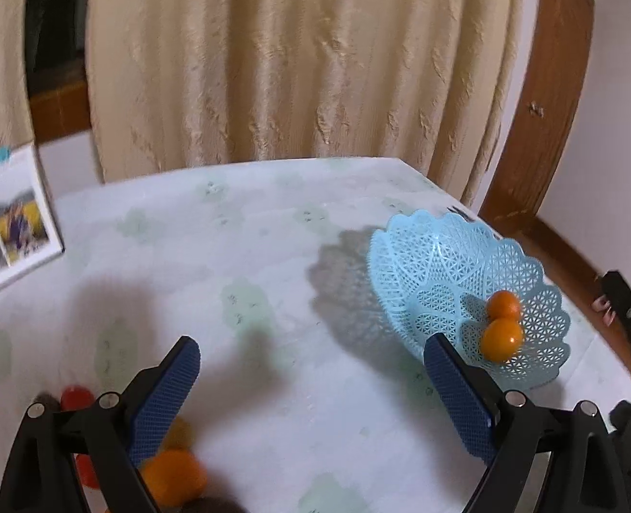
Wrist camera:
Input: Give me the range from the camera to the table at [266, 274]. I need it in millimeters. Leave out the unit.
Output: 290
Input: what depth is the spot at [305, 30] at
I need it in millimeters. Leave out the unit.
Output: 521
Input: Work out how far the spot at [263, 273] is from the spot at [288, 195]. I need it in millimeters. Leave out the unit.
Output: 156
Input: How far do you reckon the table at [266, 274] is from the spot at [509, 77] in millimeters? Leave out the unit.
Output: 1026
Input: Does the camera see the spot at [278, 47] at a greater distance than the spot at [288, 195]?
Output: Yes.
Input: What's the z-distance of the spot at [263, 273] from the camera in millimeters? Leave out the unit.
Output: 291
